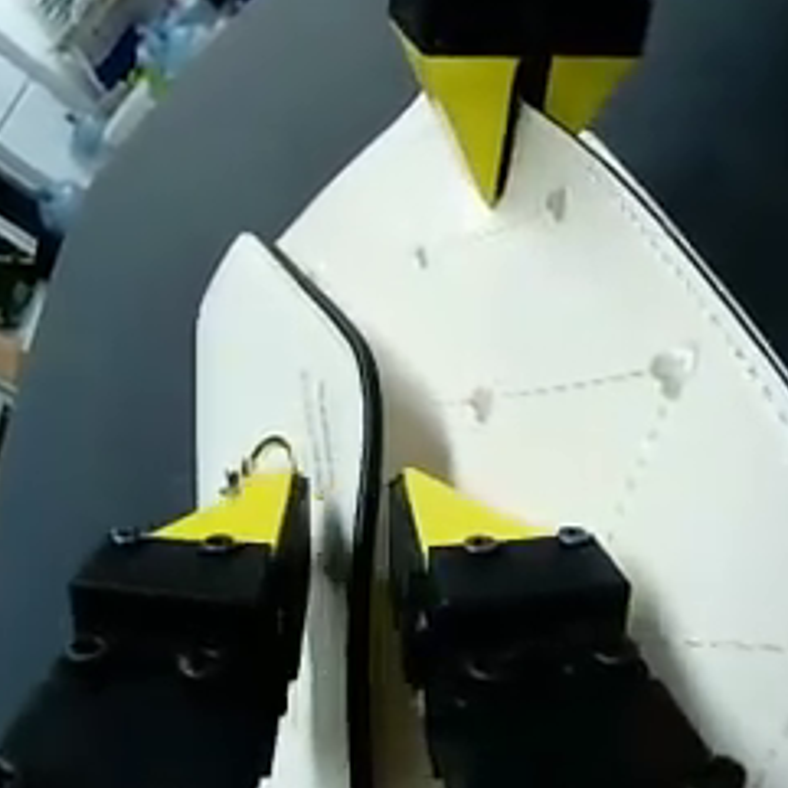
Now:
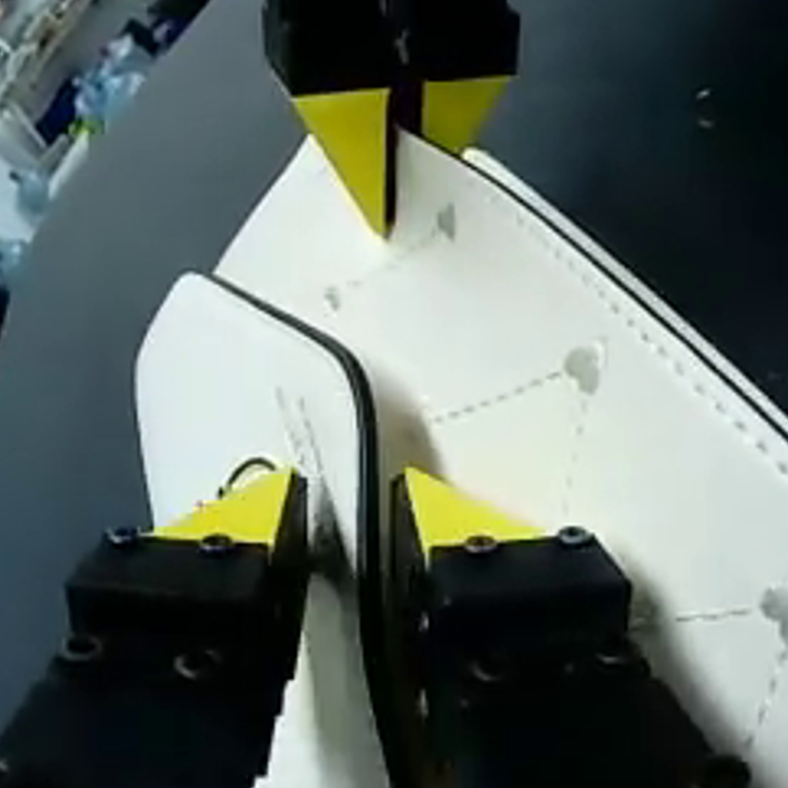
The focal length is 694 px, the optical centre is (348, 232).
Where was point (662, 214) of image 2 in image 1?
[760, 212]
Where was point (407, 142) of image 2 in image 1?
[527, 115]
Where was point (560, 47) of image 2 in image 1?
[666, 37]
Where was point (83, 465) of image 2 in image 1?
[133, 412]
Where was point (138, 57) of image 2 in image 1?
[204, 9]
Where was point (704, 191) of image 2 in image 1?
out of view
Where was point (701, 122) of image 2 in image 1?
out of view
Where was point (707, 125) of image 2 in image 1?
out of view
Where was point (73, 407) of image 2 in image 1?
[127, 352]
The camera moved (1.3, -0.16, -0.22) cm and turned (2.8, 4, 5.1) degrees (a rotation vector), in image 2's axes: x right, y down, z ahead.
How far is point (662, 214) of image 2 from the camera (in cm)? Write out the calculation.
Match in image 1: (760, 212)
Lens distortion: too large to triangulate
Estimated depth: about 15.8 cm
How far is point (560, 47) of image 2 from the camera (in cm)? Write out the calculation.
Match in image 1: (666, 37)
Lens distortion: too large to triangulate
Estimated depth: about 21.9 cm
